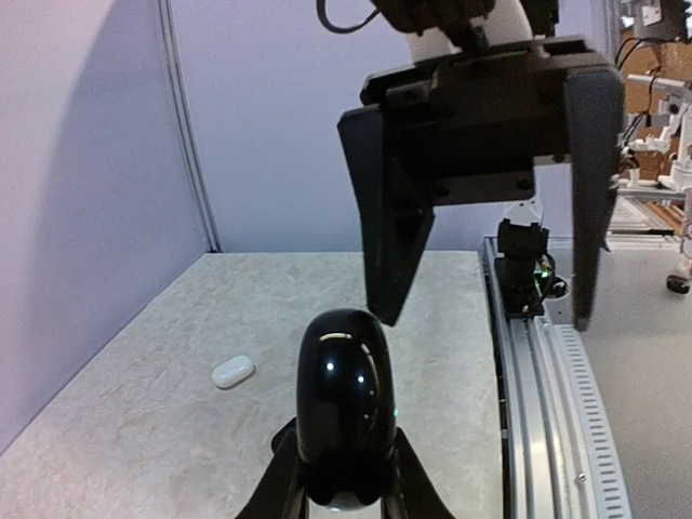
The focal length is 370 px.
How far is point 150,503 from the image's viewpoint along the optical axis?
323 millimetres

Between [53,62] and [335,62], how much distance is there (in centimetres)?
58.6

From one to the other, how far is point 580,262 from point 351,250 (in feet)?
2.746

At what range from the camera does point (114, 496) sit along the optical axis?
0.325 metres

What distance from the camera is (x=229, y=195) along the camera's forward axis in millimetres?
946

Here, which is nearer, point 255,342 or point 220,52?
point 255,342

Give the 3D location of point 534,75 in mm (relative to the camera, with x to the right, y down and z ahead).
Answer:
(66, -61, 104)

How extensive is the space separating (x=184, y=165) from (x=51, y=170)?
41.2 centimetres

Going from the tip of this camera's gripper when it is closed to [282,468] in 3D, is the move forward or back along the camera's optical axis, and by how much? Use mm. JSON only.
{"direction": "back", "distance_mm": 21}

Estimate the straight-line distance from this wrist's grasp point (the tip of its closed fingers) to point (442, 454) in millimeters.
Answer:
339

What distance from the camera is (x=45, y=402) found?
1.579 ft

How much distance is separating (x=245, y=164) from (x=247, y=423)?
0.649 meters

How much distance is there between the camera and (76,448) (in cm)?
38.9

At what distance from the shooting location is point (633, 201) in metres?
0.923

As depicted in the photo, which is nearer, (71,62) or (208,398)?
(208,398)

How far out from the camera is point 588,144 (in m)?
0.089

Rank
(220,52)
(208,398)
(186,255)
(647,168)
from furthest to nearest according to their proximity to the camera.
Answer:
(647,168) → (186,255) → (220,52) → (208,398)

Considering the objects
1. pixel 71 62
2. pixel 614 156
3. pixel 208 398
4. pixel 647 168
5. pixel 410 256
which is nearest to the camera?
pixel 614 156

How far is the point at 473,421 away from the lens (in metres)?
0.395

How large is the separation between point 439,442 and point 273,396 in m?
0.233

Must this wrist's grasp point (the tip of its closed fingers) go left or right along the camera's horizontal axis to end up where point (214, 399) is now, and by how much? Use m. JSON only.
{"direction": "left", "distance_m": 0.184}

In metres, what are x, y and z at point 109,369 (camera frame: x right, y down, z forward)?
(-0.421, 0.207, 0.552)

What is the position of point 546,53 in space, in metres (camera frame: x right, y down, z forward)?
(0.074, -0.073, 0.106)

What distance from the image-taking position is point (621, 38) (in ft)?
1.698

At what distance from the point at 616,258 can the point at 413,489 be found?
83.3 centimetres

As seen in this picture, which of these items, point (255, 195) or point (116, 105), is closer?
point (116, 105)

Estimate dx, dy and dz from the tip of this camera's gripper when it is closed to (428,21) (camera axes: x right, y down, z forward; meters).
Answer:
(0.028, -0.130, 0.011)
